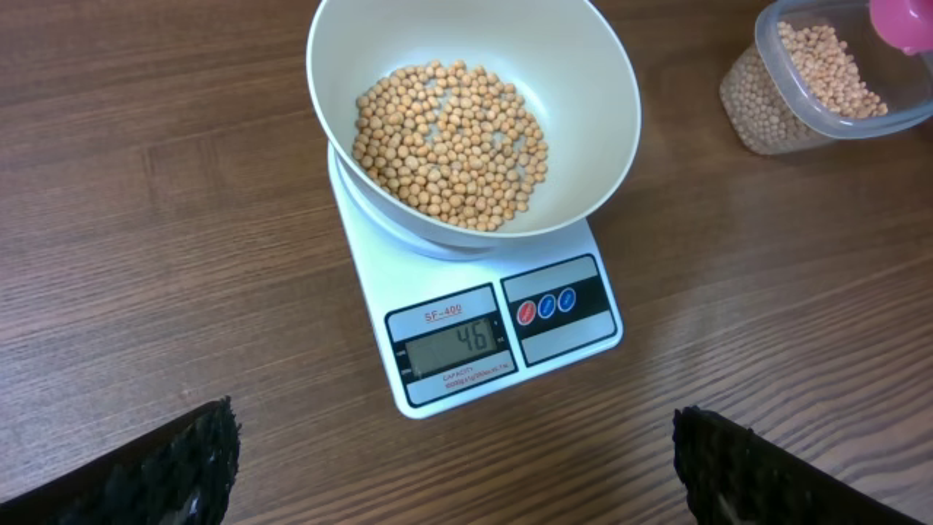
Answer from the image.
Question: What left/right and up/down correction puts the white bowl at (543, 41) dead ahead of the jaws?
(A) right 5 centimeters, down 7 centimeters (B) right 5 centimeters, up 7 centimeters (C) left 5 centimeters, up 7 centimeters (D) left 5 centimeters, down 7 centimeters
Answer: B

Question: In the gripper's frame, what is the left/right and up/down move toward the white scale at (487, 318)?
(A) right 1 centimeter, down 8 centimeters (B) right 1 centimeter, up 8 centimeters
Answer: A

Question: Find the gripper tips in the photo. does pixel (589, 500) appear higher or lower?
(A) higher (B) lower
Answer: B

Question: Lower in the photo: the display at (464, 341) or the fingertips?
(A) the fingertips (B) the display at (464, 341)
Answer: A

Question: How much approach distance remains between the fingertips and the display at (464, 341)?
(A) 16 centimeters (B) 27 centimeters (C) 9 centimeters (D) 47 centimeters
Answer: A

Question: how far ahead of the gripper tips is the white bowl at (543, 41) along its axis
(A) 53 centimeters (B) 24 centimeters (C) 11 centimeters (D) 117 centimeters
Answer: B

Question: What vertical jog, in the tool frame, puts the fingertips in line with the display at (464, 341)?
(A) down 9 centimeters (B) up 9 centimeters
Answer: A

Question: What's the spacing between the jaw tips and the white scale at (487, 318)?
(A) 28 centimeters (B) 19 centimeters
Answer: B

